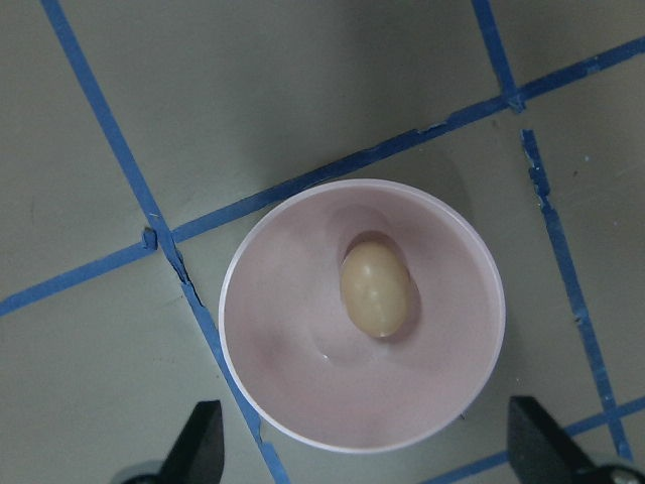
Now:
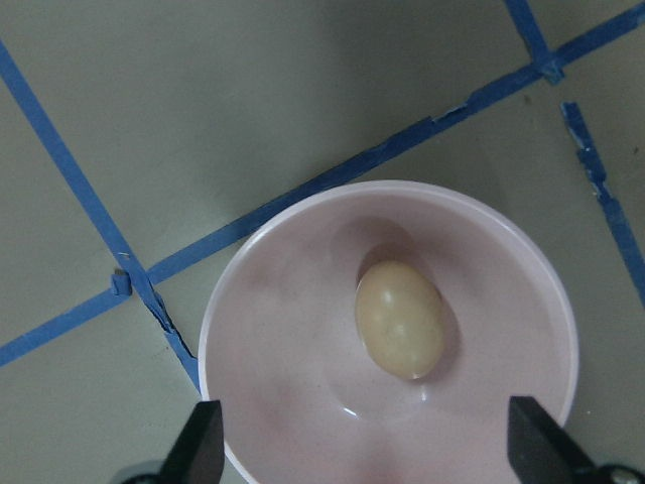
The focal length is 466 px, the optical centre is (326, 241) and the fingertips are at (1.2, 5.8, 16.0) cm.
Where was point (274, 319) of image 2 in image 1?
[275, 280]
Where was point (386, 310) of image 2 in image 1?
[365, 281]
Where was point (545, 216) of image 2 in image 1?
[499, 218]
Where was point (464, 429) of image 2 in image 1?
[416, 378]
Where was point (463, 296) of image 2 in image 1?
[426, 276]
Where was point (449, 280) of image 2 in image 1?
[417, 262]
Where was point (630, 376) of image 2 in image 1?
[552, 352]
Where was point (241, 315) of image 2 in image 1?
[252, 274]
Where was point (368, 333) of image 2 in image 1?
[348, 297]
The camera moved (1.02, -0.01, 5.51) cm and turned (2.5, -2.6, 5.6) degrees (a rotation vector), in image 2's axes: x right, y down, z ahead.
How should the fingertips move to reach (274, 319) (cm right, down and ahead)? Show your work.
Match in image 1: (275, 280)
Lens distortion: small
With the camera's turn undone = (275, 280) rotated by (-2.5, 2.6, -5.6) degrees = (301, 304)
Parallax in x = 301 - 274 = 27 px
Pixels from centre = 301 - 326 = -25 px
Depth = (focal length · move right - pixels from centre · move ahead) / parallax = (466 · 1.02 - (-25) · 5.51) / 27 = (475.32 - (-137.75)) / 27 = 613.07 / 27 = 22.7 cm
Right of the camera = (x - centre x) · depth / focal length = (274 - 326) · 22.7 / 466 = -2.5 cm
Down from the camera = (y - centre y) · depth / focal length = (319 - 241) · 22.7 / 466 = 3.8 cm
From the fingertips = (right, down, depth) - fingertips = (-2.5, 3.8, 22.7) - (1.2, 5.8, 16.0) = (-3.7, -2.0, 6.7) cm
Between the fingers? no
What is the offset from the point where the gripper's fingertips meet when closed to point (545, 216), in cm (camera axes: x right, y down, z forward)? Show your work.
Match in image 1: (499, 218)
Lens distortion: small
With the camera's turn undone = (499, 218) rotated by (-2.5, 2.6, -5.6) degrees = (521, 220)
Parallax in x = 521 - 545 = -24 px
Pixels from centre = 521 - 326 = 195 px
Depth = (focal length · move right - pixels from centre · move ahead) / parallax = (466 · 1.02 - 195 · 5.51) / (-24) = (475.32 - 1074.45) / (-24) = -599.13 / (-24) = 25.0 cm
Right of the camera = (x - centre x) · depth / focal length = (545 - 326) · 25.0 / 466 = 11.7 cm
Down from the camera = (y - centre y) · depth / focal length = (216 - 241) · 25.0 / 466 = -1.3 cm
From the fingertips = (right, down, depth) - fingertips = (11.7, -1.3, 25.0) - (1.2, 5.8, 16.0) = (10.5, -7.1, 9.0) cm
Between the fingers? no
